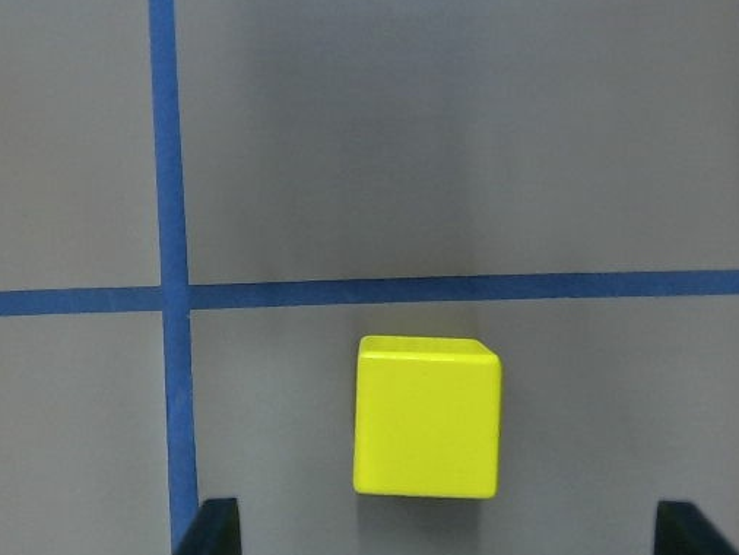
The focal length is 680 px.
What's the z-distance of the surface at (94, 327) from the camera?
=> roughly 10.8 inches
How much is the distance from the surface at (94, 327) to the surface at (450, 92)?
=> roughly 6.7 inches
From the camera, how far is the surface at (450, 92)?
=> roughly 10.7 inches
How far is the surface at (497, 352) from where the picture was taken?
=> roughly 10.8 inches
What's the z-distance of the surface at (145, 411) from the camera?
=> roughly 10.8 inches
